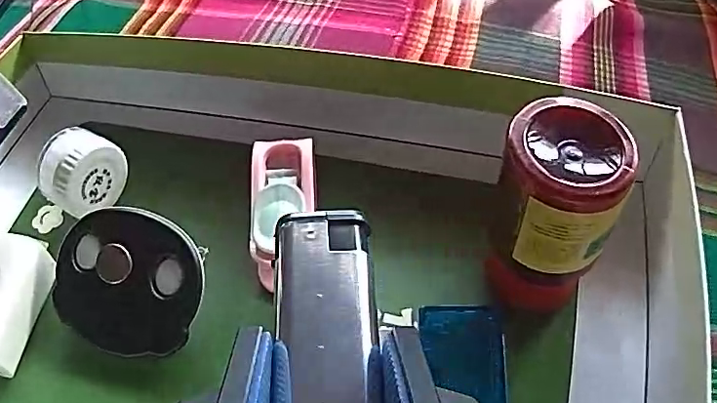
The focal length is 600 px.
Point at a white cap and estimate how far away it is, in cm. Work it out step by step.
Location: (82, 172)
Endpoints: (63, 209), (100, 136)
Apparent size = √((100 − 63)² + (209 − 136)²) = 82 px
True size ≈ 2.6 cm
Distance = focal length × true size ÷ apparent size = 600 × 2.6 ÷ 82 = 19.0 cm
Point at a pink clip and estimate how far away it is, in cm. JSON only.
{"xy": [283, 168], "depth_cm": 17.5}
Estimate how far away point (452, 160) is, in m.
0.20
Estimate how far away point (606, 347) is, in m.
0.15
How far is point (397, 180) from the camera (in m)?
0.20
